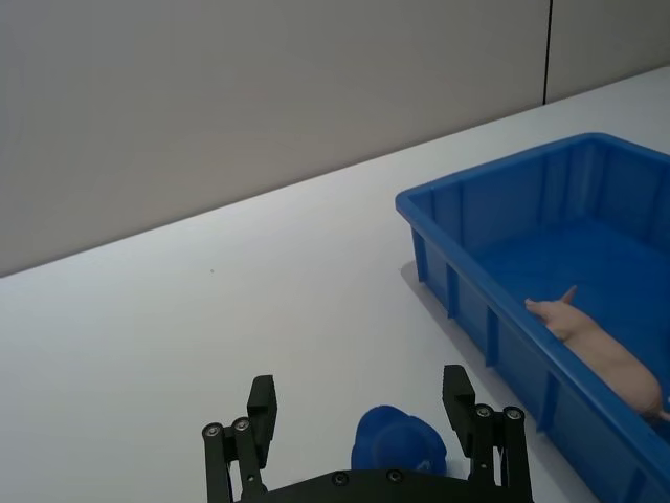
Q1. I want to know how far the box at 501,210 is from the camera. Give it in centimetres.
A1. 32.1 centimetres.

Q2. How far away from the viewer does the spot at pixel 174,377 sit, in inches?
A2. 11.4 inches.

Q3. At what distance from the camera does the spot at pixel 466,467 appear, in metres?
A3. 0.209 metres.

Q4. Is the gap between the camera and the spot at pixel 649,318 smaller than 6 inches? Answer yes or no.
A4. No.

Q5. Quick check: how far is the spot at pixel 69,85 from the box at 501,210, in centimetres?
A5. 42.2 centimetres.

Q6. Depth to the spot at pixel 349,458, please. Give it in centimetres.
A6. 22.1 centimetres.

